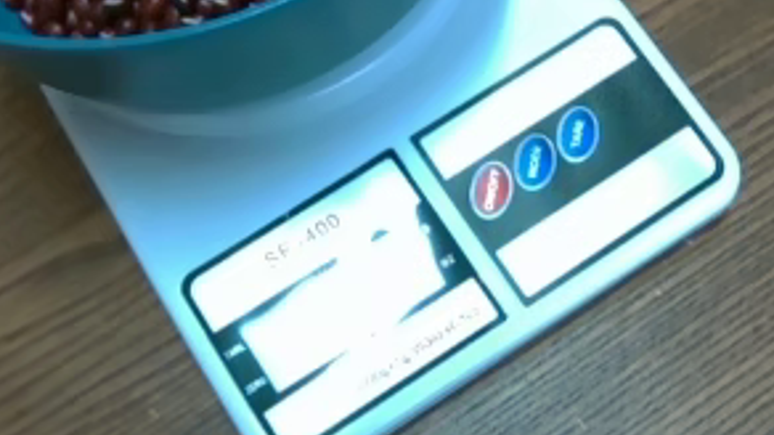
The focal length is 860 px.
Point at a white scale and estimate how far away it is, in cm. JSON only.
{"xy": [380, 221], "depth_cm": 23.1}
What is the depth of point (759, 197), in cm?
24.7
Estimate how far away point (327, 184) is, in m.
0.234
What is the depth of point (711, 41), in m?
0.263
